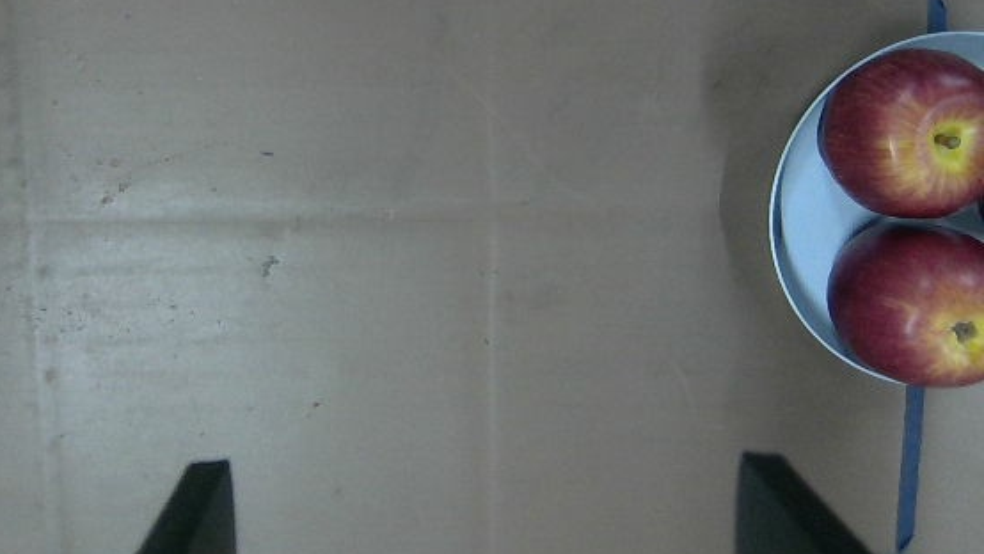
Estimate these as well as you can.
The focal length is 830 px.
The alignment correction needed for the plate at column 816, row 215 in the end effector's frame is 193 millimeters right and 9 millimeters up.
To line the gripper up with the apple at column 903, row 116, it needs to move 201 millimeters right.
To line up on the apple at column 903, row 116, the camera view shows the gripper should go up.
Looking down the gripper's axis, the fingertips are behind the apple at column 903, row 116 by 212 millimeters.
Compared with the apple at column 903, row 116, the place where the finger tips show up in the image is lower.
